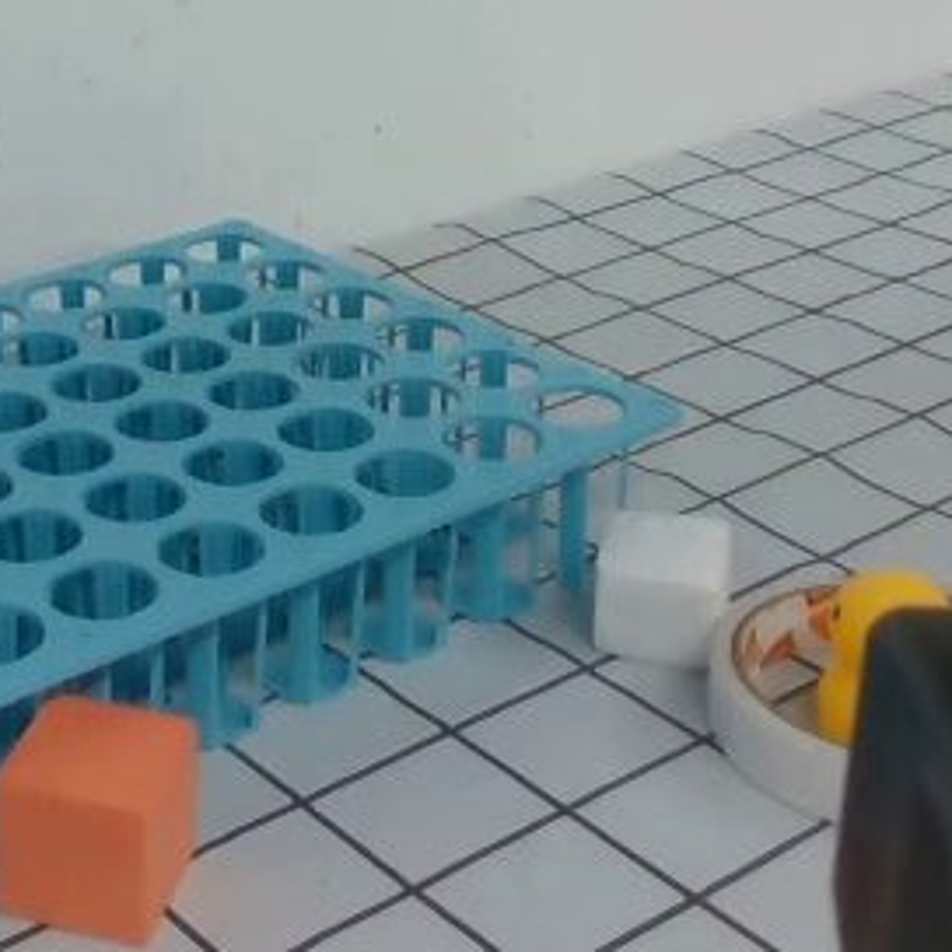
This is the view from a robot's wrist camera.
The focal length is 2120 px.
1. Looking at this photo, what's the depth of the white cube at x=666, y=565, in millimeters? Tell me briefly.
The distance between the lens and the white cube at x=666, y=565 is 589 millimeters.
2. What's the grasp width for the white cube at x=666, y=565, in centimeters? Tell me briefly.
In reality, the white cube at x=666, y=565 is 3.5 centimeters wide.
